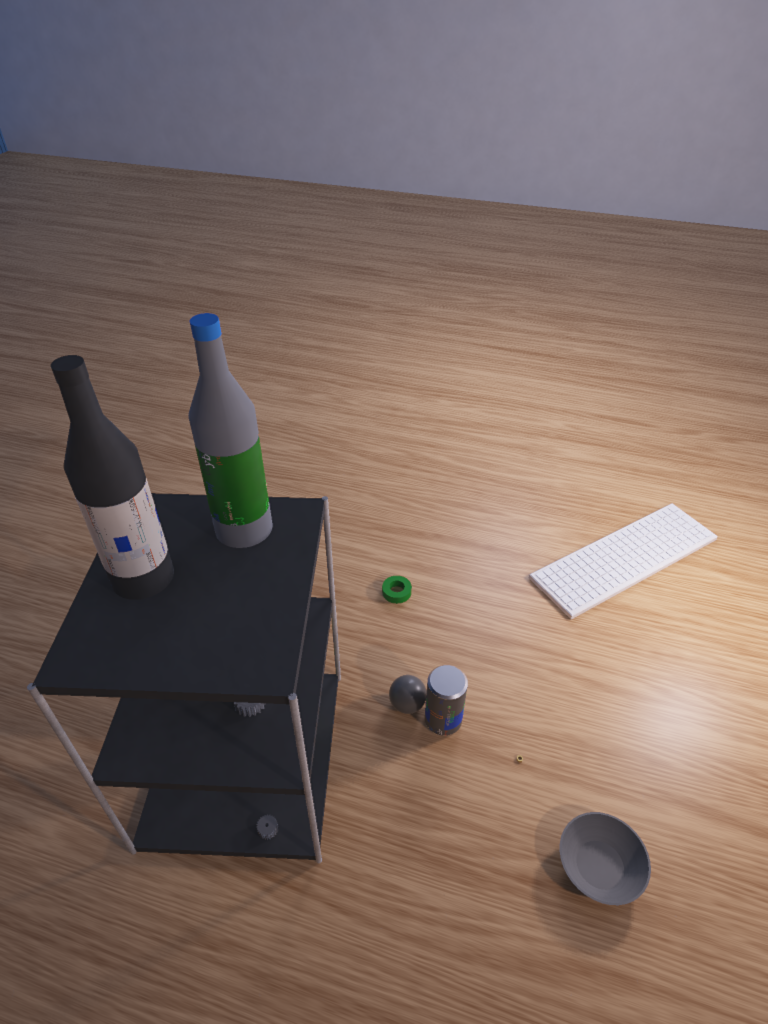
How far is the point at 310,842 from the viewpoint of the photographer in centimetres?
103.0

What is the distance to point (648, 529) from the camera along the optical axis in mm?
1530

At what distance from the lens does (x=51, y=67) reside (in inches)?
133.33

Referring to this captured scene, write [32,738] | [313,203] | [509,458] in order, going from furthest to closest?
1. [313,203]
2. [509,458]
3. [32,738]

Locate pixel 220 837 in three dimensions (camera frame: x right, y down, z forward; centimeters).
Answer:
(-24.8, 49.4, 103.5)

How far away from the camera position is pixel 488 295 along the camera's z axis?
2.442 meters

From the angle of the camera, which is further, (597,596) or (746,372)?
(746,372)

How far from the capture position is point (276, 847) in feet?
3.360

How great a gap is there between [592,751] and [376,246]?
223.0 cm

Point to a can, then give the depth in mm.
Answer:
[445, 699], 1096 mm

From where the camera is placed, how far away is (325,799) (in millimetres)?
1092

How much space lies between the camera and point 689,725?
1191 mm

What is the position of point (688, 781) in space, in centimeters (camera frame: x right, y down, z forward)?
(49.9, 44.2, 111.7)

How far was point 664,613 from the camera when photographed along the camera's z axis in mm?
1375

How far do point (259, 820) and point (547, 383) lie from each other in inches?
57.30

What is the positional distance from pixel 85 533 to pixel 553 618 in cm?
104.4

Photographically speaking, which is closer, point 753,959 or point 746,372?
point 753,959

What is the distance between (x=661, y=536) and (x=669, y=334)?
1.010 m
